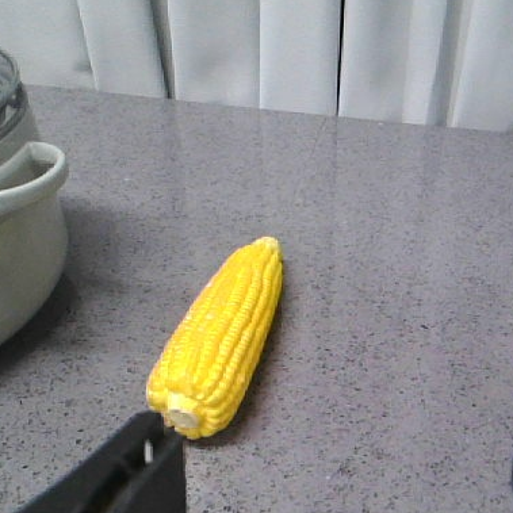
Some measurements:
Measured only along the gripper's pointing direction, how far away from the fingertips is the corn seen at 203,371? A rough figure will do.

21 cm

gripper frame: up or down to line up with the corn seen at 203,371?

Down

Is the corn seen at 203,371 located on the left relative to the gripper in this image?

Yes

